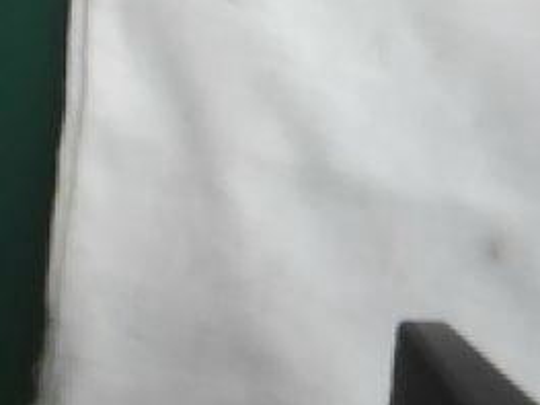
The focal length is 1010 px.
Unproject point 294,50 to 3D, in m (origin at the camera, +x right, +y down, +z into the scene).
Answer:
(0.004, -0.024, 0.161)

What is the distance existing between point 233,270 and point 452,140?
0.042 m

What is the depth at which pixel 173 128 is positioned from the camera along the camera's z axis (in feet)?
0.525

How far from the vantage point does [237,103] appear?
160 millimetres

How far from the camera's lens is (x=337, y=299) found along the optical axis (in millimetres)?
166

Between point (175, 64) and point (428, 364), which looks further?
point (175, 64)

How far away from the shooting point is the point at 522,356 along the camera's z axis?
0.566ft

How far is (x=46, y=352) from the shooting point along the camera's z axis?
0.160 meters

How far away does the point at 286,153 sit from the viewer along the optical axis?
0.532ft

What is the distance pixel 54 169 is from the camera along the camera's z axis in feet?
0.517

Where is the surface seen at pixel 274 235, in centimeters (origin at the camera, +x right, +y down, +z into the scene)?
(0.1, 0.5, 16.4)

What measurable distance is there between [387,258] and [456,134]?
2.3 centimetres

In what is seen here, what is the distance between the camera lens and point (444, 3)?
0.549ft

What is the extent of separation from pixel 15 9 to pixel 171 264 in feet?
0.155

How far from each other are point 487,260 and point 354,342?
1.01 inches

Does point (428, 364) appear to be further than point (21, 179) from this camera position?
No

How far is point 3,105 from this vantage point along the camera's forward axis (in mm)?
156

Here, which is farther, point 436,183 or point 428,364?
point 436,183

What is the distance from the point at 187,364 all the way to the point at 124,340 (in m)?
0.011

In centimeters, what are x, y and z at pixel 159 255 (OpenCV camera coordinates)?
(-1.8, 0.8, 16.1)

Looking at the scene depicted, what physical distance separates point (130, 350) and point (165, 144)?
0.033m
